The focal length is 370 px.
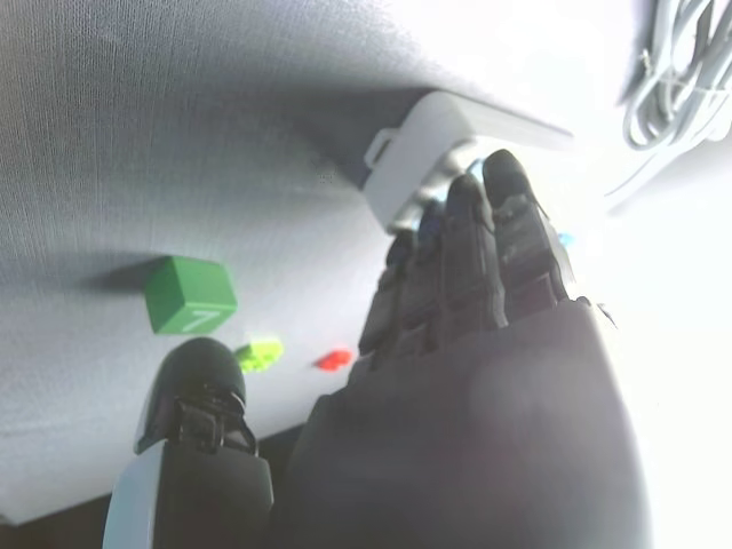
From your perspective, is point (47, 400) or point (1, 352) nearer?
point (1, 352)

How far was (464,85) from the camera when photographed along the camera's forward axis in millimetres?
165

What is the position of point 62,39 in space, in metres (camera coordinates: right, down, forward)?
(-0.082, -0.062, 0.091)

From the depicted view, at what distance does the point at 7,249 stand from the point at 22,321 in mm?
53

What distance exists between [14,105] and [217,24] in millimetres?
60

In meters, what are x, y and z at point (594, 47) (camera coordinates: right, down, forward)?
(0.102, -0.118, 0.181)

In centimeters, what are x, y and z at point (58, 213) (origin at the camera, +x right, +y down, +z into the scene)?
(-11.8, -2.6, 13.1)

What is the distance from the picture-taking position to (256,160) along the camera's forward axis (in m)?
0.151

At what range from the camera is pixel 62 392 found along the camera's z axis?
237mm

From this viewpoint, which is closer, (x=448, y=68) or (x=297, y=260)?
(x=448, y=68)

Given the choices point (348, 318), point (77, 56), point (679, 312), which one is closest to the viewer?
point (77, 56)

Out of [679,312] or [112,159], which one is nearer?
[112,159]

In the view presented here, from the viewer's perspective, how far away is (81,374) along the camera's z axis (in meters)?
0.229

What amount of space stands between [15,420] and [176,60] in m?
0.275

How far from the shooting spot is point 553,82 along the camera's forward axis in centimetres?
19.1

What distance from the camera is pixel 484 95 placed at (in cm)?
17.6

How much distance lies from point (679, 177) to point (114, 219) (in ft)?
1.670

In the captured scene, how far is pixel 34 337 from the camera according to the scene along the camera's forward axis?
0.181 metres

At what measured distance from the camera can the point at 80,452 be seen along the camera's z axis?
33.9 centimetres

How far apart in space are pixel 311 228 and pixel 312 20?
10.5 centimetres

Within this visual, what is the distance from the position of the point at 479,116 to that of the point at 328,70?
2.70 inches

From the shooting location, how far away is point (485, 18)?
0.464 ft

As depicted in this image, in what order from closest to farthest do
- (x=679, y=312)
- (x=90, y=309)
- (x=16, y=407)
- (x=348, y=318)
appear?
(x=90, y=309) < (x=16, y=407) < (x=348, y=318) < (x=679, y=312)
